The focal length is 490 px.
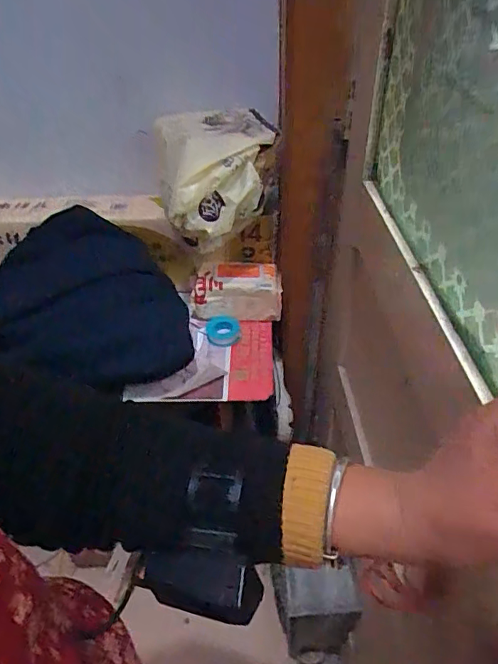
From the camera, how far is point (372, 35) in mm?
509

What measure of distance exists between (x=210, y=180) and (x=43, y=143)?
474 millimetres

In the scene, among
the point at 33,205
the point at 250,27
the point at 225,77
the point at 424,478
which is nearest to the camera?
the point at 424,478

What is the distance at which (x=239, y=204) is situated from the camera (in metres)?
0.815

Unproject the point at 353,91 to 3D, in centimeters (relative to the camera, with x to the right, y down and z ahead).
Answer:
(14.5, -33.5, 68.6)

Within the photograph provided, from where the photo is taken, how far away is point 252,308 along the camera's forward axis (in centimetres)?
91.6

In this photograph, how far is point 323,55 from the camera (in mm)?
633

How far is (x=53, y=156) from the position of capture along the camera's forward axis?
102.0 centimetres

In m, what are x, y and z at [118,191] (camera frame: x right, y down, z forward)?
(-0.257, -0.277, 0.971)

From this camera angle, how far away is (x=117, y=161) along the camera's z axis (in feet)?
3.144

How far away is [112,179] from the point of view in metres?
0.970

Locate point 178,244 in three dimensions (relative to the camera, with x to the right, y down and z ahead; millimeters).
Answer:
(-133, -163, 923)

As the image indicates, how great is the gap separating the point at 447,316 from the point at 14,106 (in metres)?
0.975

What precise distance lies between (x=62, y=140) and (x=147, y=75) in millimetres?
221

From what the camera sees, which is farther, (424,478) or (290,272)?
(290,272)

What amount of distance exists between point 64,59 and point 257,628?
4.239 feet

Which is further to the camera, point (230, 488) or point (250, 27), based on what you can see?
point (250, 27)

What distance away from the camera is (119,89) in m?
0.998

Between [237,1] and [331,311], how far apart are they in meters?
0.588

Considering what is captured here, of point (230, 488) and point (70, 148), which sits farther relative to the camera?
point (70, 148)

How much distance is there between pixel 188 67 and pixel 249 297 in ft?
1.398

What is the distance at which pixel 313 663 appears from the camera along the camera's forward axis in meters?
1.110

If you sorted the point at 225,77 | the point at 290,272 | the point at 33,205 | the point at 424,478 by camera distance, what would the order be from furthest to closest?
the point at 290,272 > the point at 33,205 > the point at 225,77 > the point at 424,478
